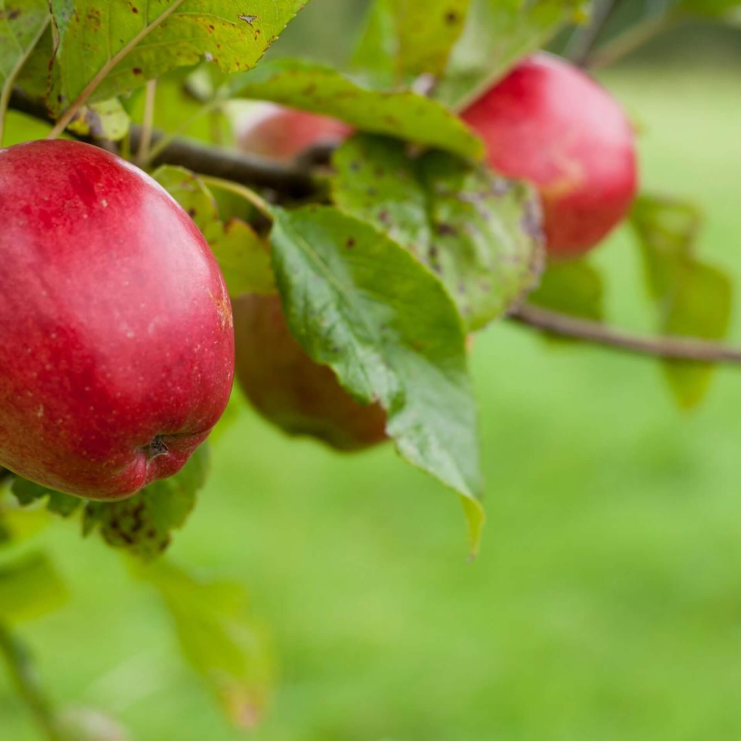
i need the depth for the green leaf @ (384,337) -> 35.5 cm
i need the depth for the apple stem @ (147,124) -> 37.1 cm
